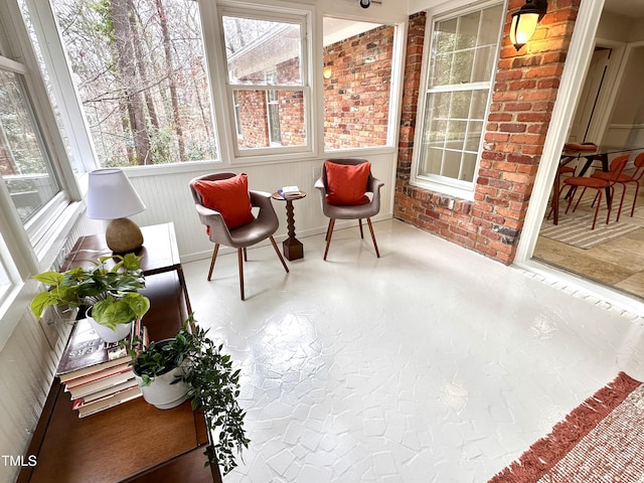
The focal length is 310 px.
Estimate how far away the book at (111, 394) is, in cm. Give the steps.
Opposite edges: (73, 409), (138, 385)
Physical size: about 19.6 cm
Apparent size = sqrt((138 - 73)^2 + (409 - 385)^2) = 69 px
Distance = focal length * physical size / apparent size = 310 * 19.6 / 69 = 88.1 cm
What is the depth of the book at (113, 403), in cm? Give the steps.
Opposite edges: (77, 413), (141, 390)
Physical size: about 19.3 cm
Apparent size = sqrt((141 - 77)^2 + (413 - 390)^2) = 68 px
Distance = focal length * physical size / apparent size = 310 * 19.3 / 68 = 88.0 cm
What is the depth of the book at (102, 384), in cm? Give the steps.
Opposite edges: (71, 394), (134, 374)
Physical size: about 18.3 cm
Apparent size = sqrt((134 - 71)^2 + (394 - 374)^2) = 66 px
Distance = focal length * physical size / apparent size = 310 * 18.3 / 66 = 86.0 cm
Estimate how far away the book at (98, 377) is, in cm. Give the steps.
Opposite edges: (65, 386), (129, 365)
Physical size: about 18.3 cm
Apparent size = sqrt((129 - 65)^2 + (386 - 365)^2) = 67 px
Distance = focal length * physical size / apparent size = 310 * 18.3 / 67 = 84.7 cm
